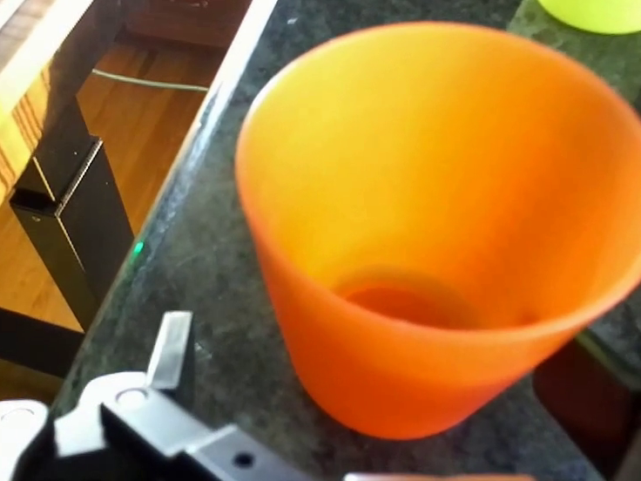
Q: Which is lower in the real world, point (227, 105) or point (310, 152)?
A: Point (227, 105)
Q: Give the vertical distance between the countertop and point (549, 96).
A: 7.9cm
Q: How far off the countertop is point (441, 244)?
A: 2.6cm
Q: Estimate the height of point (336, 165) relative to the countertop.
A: 5.6cm
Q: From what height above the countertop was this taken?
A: 17.6cm
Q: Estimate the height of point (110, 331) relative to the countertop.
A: 0.0cm
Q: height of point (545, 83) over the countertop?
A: 8.1cm
